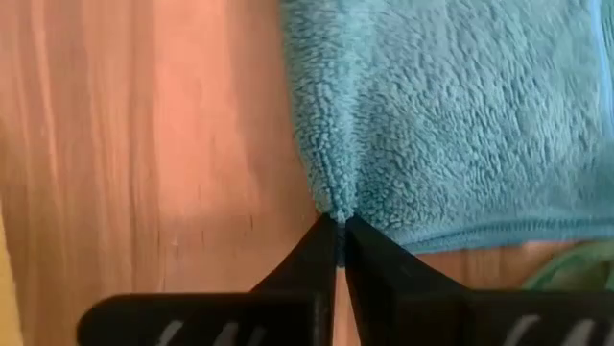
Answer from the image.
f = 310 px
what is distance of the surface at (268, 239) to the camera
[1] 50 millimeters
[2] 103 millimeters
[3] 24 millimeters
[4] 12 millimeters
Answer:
[2] 103 millimeters
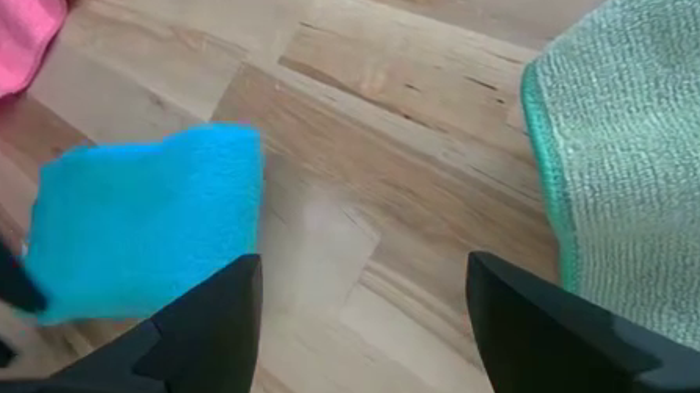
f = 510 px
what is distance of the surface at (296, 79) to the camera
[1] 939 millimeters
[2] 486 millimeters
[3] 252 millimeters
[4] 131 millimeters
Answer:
[3] 252 millimeters
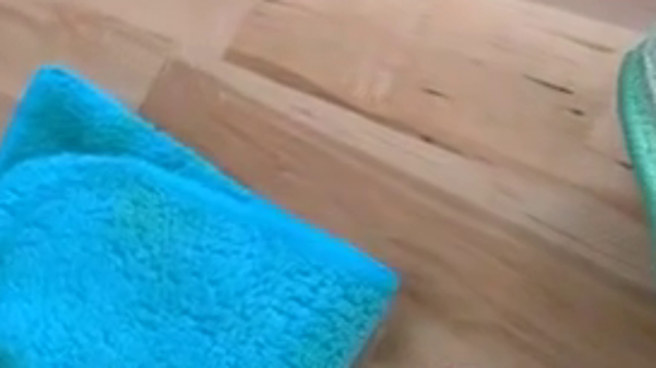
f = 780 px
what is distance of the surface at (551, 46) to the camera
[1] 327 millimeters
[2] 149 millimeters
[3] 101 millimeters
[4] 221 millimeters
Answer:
[4] 221 millimeters
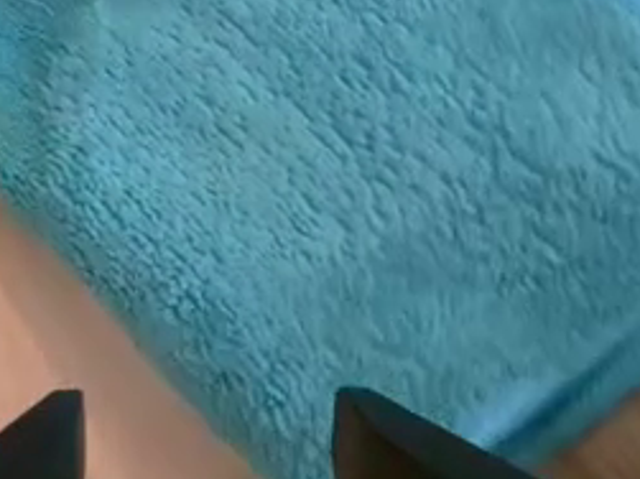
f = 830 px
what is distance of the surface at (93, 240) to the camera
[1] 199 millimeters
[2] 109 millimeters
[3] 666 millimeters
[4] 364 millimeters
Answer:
[1] 199 millimeters
